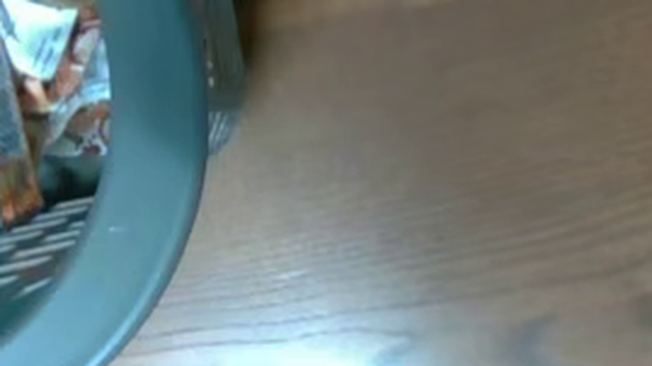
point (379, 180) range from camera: 43.4 cm
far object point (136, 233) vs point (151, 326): point (151, 326)
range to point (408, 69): 42.7 cm
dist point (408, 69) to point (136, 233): 28.4 cm
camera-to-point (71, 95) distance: 36.7 cm
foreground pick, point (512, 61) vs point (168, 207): point (168, 207)
